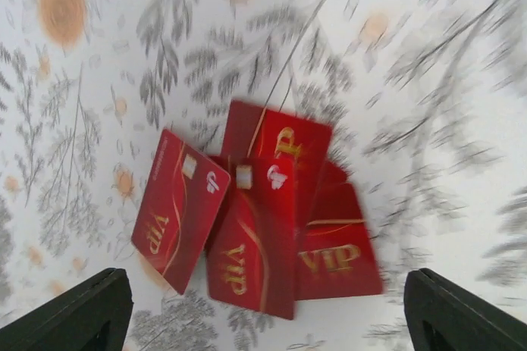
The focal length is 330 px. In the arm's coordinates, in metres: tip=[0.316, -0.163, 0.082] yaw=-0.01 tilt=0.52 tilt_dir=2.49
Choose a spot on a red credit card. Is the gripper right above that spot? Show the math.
Red credit card: pixel (337, 269)
Where the gripper would land: (327, 224)
Offset right in the image: about 0.004 m
Offset up in the image: about -0.022 m
Image right, in the arm's axes = (cos(yaw), sin(yaw)) = (cos(-0.01), sin(-0.01)) = (1.000, -0.010)
Image up, in the arm's axes = (-sin(yaw), cos(yaw)) = (0.010, 1.000)
Move = offset right * image right + offset up * image up = 0.004 * (1.000, -0.010) + (-0.022) * (0.010, 1.000) = (0.004, -0.022) m
New position = tip + move = (0.316, -0.163) + (0.004, -0.022) = (0.320, -0.185) m
Length of the move = sqrt(0.004^2 + (-0.022)^2) = 0.022 m
Lined up (within 0.02 m)? 0.022 >= 0.02, so no
